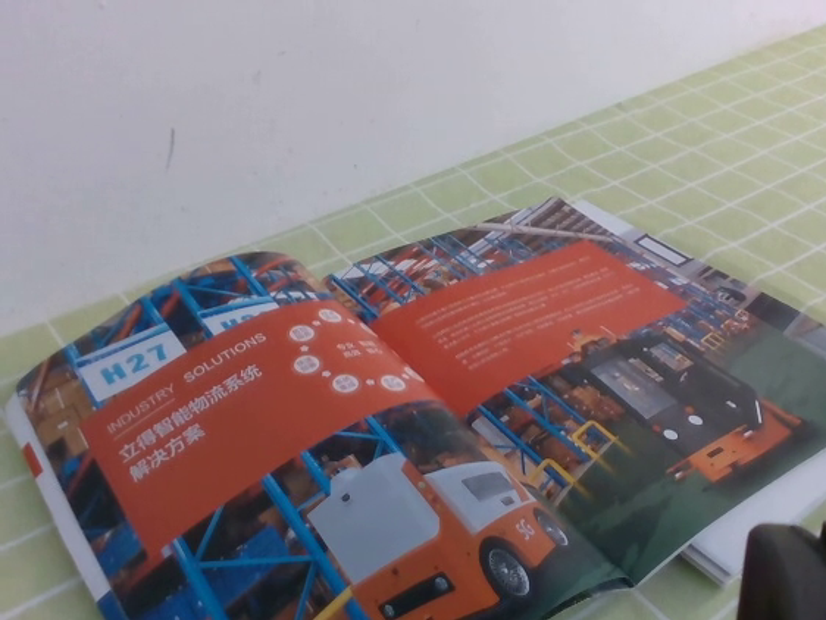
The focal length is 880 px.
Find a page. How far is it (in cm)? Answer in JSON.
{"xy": [282, 520], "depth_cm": 39.9}
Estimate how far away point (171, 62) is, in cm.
53.3
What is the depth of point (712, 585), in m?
0.429
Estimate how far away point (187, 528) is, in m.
0.403
